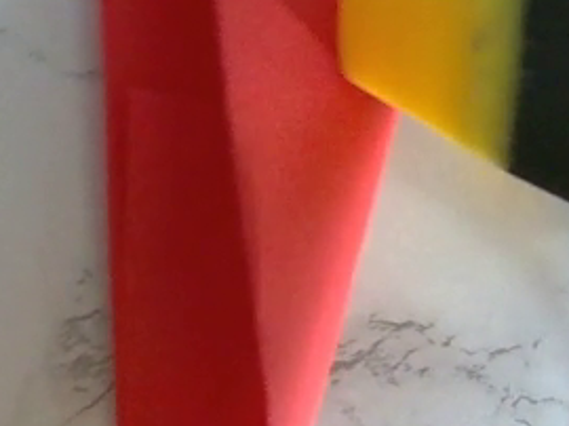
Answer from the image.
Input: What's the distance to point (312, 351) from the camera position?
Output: approx. 4.9 inches
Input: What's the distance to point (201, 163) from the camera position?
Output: approx. 4.5 inches
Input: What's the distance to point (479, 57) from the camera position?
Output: approx. 3.4 inches
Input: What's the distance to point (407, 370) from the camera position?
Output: approx. 5.4 inches
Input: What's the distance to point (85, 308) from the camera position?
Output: approx. 4.1 inches
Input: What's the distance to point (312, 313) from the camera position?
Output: approx. 4.9 inches
